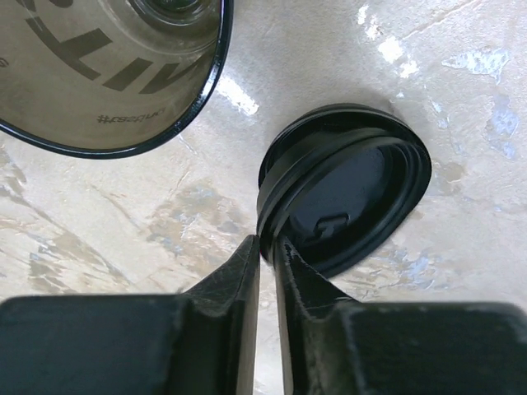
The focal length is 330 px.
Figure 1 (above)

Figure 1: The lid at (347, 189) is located 59 millimeters from the end effector's fingertips.
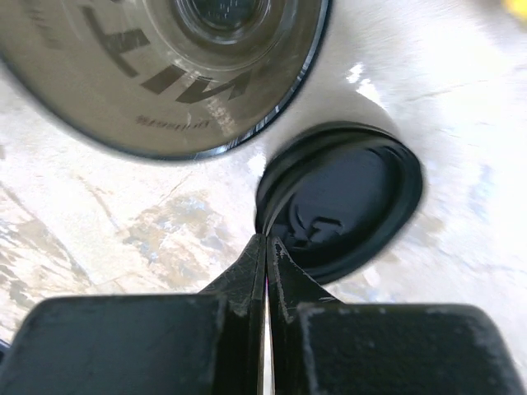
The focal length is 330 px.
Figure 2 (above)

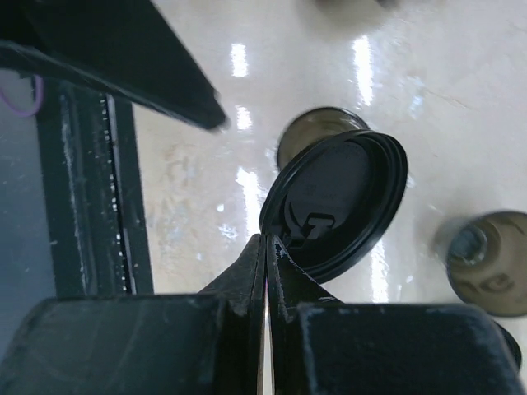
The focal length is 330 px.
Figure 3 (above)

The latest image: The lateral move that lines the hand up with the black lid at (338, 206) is 39 millimeters to the right.
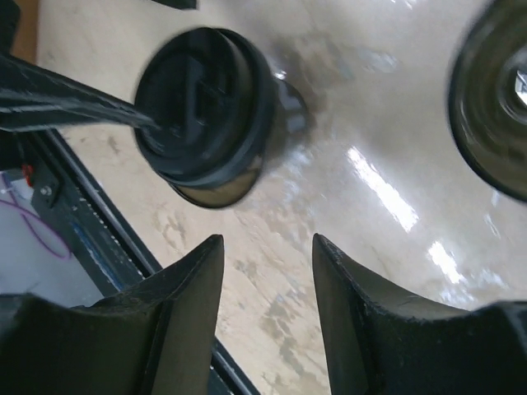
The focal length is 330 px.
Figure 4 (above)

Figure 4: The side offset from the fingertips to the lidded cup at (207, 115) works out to 30 millimeters to the left.
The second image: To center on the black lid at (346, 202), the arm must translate right.
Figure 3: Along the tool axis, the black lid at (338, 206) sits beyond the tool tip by 31 millimeters.
